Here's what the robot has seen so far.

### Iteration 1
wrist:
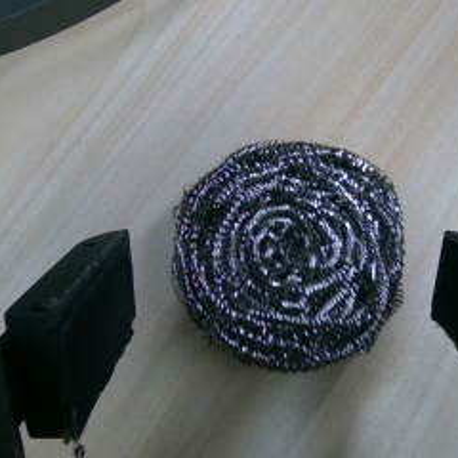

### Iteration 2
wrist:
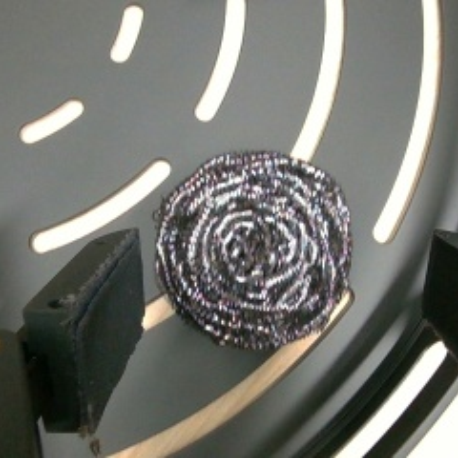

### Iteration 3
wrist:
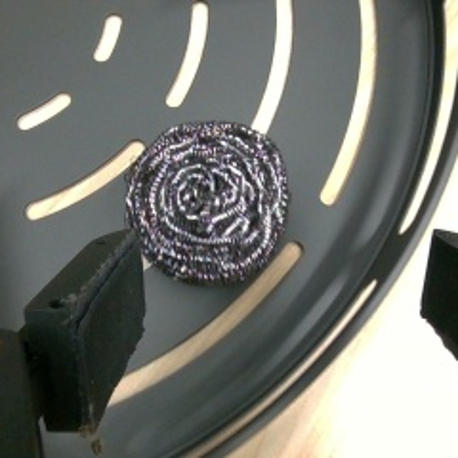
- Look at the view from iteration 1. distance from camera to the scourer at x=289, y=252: 3.6 inches
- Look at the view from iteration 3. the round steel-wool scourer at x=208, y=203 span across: 2.1 inches
